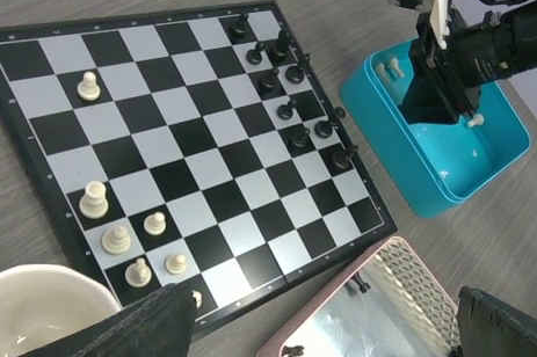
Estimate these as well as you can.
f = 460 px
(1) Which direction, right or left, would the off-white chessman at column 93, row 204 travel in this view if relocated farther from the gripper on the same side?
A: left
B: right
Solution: A: left
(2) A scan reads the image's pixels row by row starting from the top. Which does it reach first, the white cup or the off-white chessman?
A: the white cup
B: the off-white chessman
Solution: B: the off-white chessman
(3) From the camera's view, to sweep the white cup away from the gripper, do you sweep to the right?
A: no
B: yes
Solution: A: no
